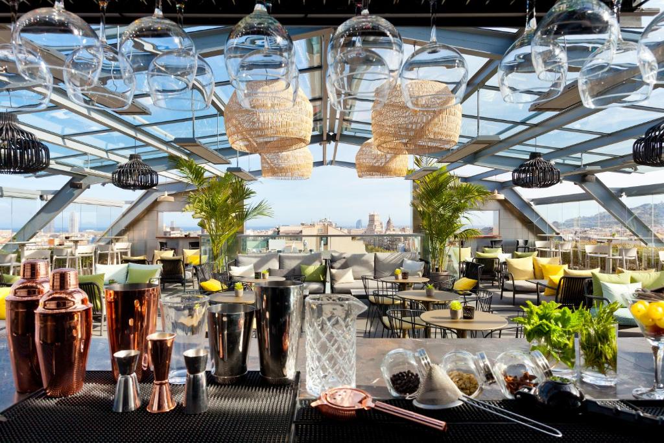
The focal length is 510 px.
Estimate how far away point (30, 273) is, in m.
0.912
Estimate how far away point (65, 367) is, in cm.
82.8
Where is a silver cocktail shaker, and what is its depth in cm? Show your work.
Location: (279, 328)
Opposite edges: (277, 383), (279, 281)
Size in the image = √((279 − 277)² + (383 − 281)²) = 102 px
True size ≈ 17.6 cm
Distance from the camera = focal length × true size ÷ size in the image = 510 × 17.6 ÷ 102 = 88.0 cm
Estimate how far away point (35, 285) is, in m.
0.892
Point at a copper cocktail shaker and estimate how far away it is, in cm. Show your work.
Location: (26, 323)
Opposite edges: (22, 391), (30, 259)
Size in the image = √((30 − 22)² + (391 − 259)²) = 132 px
True size ≈ 22.7 cm
Distance from the camera = focal length × true size ÷ size in the image = 510 × 22.7 ÷ 132 = 87.7 cm
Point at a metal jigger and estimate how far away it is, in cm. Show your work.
Location: (161, 371)
Opposite edges: (161, 332), (161, 412)
Size in the image = 412 − 332 = 80 px
True size ≈ 12.2 cm
Distance from the camera = focal length × true size ÷ size in the image = 510 × 12.2 ÷ 80 = 77.8 cm
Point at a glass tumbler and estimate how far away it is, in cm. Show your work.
Location: (184, 329)
Opposite edges: (178, 384), (187, 294)
Size in the image = √((187 − 178)² + (384 − 294)²) = 90 px
True size ≈ 15.0 cm
Distance from the camera = focal length × true size ÷ size in the image = 510 × 15.0 ÷ 90 = 85.0 cm
